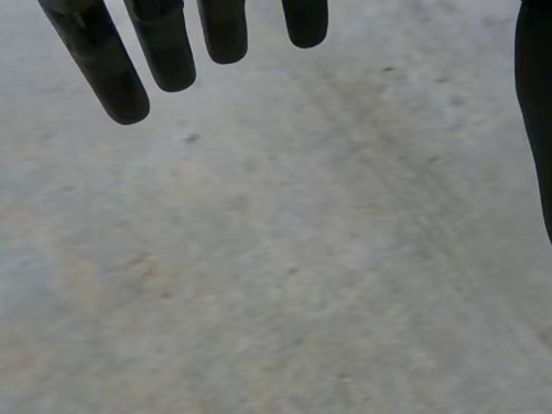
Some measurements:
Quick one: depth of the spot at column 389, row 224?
Approximately 493 millimetres.
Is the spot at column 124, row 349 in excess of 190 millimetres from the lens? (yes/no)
Yes.
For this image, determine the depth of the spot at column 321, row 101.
Approximately 528 millimetres.
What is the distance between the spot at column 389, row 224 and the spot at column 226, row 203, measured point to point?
Approximately 163 millimetres.
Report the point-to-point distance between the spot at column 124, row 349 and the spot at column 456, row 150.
Approximately 382 millimetres.
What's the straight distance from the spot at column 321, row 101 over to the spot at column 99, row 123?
Approximately 231 millimetres.
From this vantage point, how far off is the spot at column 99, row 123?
Approximately 534 millimetres.
